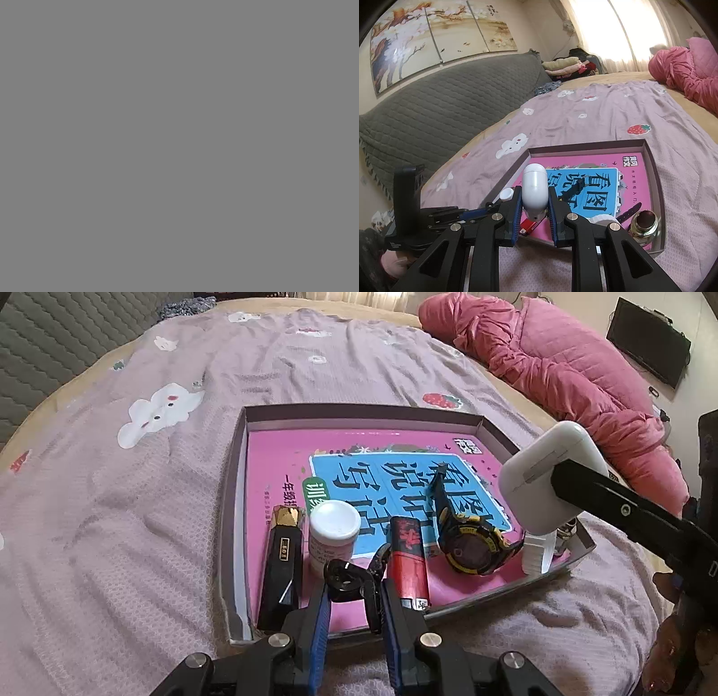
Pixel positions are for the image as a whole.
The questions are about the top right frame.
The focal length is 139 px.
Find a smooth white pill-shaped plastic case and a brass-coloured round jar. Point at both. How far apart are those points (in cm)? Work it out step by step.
Smooth white pill-shaped plastic case: at (534, 191), depth ≈ 9.9 cm
Brass-coloured round jar: at (645, 224), depth ≈ 10.2 cm
Difference across the image ≈ 13.1 cm
Depth difference = 10.2 - 9.9 = 0.3 cm
Straight-line distance = sqrt(difference across the image^2 + depth difference^2) = sqrt(13.1^2 + 0.3^2) = 13.1 cm
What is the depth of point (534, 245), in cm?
17.4
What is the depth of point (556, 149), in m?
0.341
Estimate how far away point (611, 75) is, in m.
1.115
